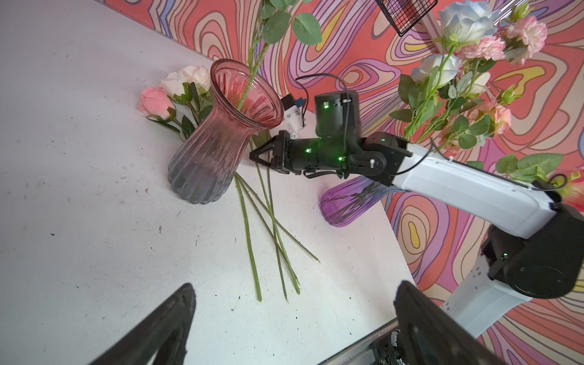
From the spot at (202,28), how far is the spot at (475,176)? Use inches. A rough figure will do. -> Around 27 in, point to point.
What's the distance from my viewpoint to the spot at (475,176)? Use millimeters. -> Looks like 284 mm.
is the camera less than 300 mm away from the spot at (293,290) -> No
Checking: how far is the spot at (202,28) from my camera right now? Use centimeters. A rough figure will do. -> Approximately 55 cm.
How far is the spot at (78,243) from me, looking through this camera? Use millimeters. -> About 252 mm.
